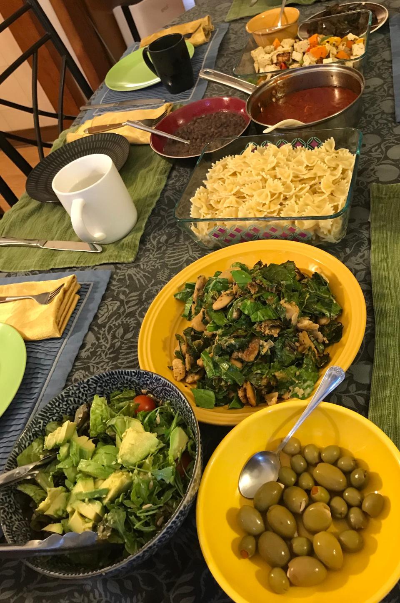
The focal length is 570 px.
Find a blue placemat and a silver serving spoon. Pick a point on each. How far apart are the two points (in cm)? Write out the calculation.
Blue placemat: pixel (158, 89), depth ≈ 138.1 cm
Silver serving spoon: pixel (270, 458), depth ≈ 63.9 cm
Offset across the image ≈ 71.0 cm
Depth offset = 138.1 − 63.9 = 74.2 cm
Total distance = √(offset across the image² + depth offset²) = √(71.0² + 74.2²) = 102.7 cm
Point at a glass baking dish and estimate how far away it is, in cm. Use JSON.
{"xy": [268, 223], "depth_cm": 83.6}
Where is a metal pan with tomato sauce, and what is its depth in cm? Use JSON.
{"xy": [296, 86], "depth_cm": 105.4}
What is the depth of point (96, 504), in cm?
61.3
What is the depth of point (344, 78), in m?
1.00
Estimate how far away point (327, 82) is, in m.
1.03
